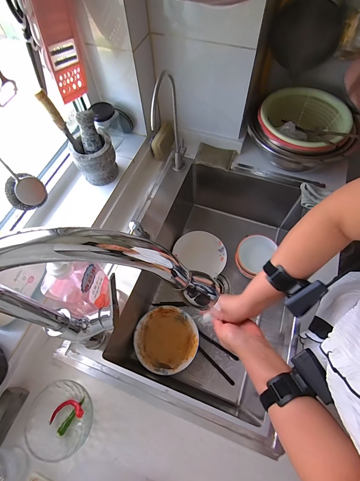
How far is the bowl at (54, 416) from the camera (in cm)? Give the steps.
Endpoints: (58, 380), (58, 461)
Actual size ~ 15.3 cm
Apparent size = 461 - 380 = 81 px
Focal length ~ 250 px
Depth = focal length * actual size / apparent size = 250 * 15.3 / 81 = 47.2 cm
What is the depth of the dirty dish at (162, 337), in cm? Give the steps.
Endpoints: (166, 306), (166, 376)
Actual size ~ 20.1 cm
Apparent size = 376 - 306 = 70 px
Depth = focal length * actual size / apparent size = 250 * 20.1 / 70 = 71.8 cm
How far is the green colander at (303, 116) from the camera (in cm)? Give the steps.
Endpoints: (257, 119), (353, 119)
Actual size ~ 27.7 cm
Apparent size = 353 - 257 = 96 px
Depth = focal length * actual size / apparent size = 250 * 27.7 / 96 = 72.1 cm
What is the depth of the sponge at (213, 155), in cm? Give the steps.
Endpoints: (196, 152), (233, 161)
Actual size ~ 11.7 cm
Apparent size = sqrt((233 - 196)**2 + (161 - 152)**2) = 38 px
Depth = focal length * actual size / apparent size = 250 * 11.7 / 38 = 77.0 cm
